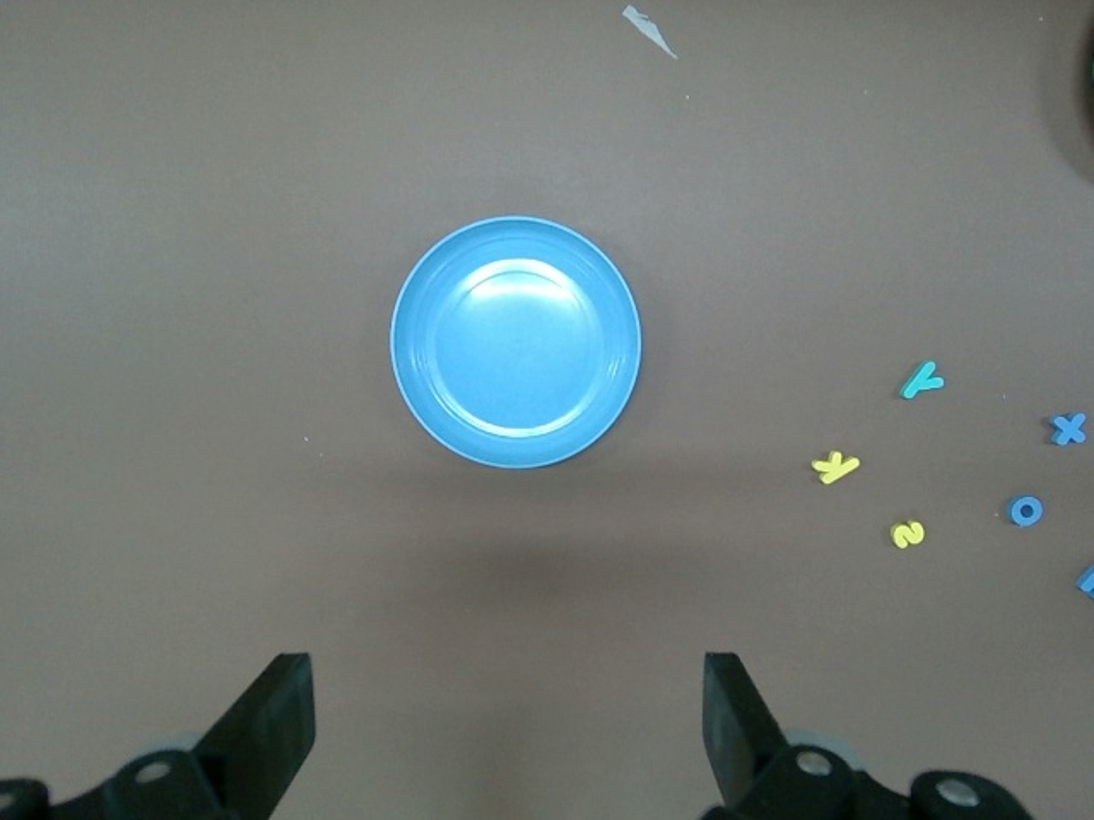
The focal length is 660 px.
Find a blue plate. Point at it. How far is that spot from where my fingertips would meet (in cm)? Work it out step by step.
Where the fingertips would meet: pixel (510, 667), depth ≈ 16.4 cm
Blue plate: pixel (515, 323), depth ≈ 53.6 cm
Ahead = object depth - fingertip depth = 53.6 - 16.4 = 37.2 cm
Right of the fingertips ≈ -1.9 cm
Down from the fingertips ≈ -13.8 cm
Distance = √(ahead² + right² + down²) = √(37.2² + (-1.9)² + (-13.8)²) = 39.7 cm
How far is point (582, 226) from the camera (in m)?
0.530
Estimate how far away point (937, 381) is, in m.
0.536
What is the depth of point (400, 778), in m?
0.603
